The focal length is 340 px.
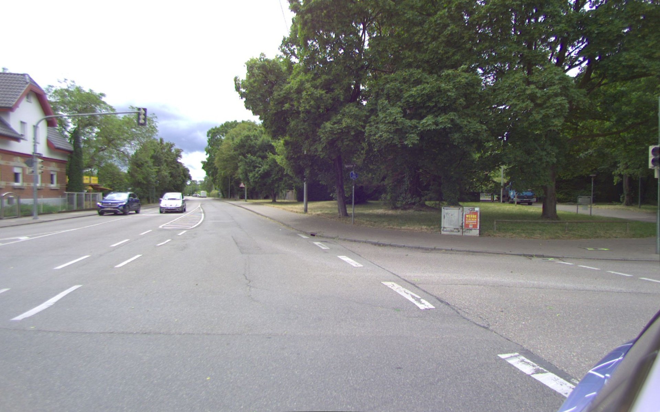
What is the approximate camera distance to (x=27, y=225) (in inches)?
624

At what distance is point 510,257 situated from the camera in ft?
30.6

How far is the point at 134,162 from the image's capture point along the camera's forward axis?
42.6m

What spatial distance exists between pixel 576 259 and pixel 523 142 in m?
4.51

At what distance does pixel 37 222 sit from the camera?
55.9ft

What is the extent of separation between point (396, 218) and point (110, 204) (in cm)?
1873

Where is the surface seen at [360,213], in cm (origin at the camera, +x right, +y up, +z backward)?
(243, -72, -2348)

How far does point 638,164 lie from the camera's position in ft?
91.9

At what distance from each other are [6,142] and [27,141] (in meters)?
2.21

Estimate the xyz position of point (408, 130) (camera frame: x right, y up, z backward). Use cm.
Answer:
(293, 242, -1201)

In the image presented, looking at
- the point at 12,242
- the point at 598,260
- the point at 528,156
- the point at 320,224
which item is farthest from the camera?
the point at 320,224

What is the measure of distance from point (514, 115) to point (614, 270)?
5.67 metres

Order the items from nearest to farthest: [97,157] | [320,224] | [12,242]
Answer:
[12,242]
[320,224]
[97,157]

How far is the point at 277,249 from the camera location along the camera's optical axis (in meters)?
10.0

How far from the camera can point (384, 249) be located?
414 inches

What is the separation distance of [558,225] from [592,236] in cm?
226

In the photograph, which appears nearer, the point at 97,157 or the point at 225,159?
the point at 97,157

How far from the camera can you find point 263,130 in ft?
72.6

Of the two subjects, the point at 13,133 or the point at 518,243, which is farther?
the point at 13,133

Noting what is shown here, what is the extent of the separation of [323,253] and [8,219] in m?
18.8

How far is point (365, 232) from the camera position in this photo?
46.9 feet

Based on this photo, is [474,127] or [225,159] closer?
[474,127]

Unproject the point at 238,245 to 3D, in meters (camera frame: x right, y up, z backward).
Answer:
(-2.69, -1.29, -10.50)
